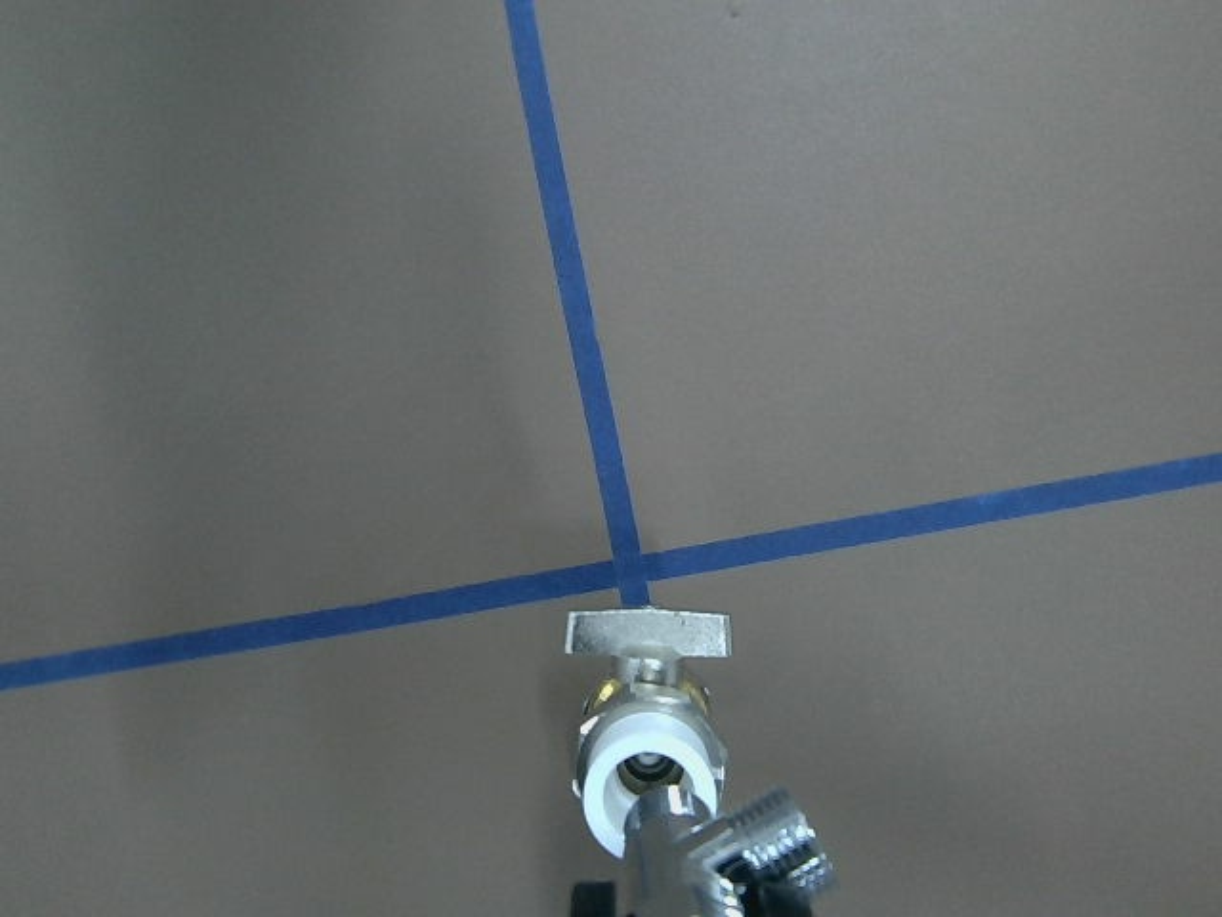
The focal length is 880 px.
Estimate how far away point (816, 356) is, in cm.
31.6
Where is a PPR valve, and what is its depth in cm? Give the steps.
Pixel: (646, 736)
Edge pixels: (580, 735), (713, 728)
Apparent span = √((713 − 580)² + (735 − 728)²) = 133 px
Actual span ≈ 3.6 cm
Depth = focal length × actual span / apparent span = 880 × 3.6 / 133 = 23.8 cm
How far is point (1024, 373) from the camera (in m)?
0.312
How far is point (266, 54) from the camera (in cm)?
32.7
